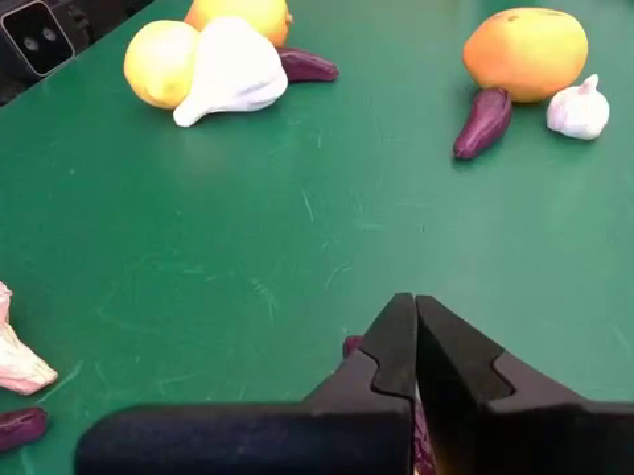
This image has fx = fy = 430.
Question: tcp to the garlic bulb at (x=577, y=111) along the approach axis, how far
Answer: around 16.6 centimeters

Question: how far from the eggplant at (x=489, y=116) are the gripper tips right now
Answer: around 17.8 centimeters

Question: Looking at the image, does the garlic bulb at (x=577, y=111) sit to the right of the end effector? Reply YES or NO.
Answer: YES

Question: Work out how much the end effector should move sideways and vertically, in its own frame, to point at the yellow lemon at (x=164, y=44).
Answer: 13.9 centimeters to the left, 7.7 centimeters up

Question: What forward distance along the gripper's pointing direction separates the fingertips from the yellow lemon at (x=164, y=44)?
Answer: around 18.8 centimeters

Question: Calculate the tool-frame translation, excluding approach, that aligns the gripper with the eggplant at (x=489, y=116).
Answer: 5.7 centimeters to the right, 3.5 centimeters up

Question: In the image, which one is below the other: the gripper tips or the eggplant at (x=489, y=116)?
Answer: the gripper tips

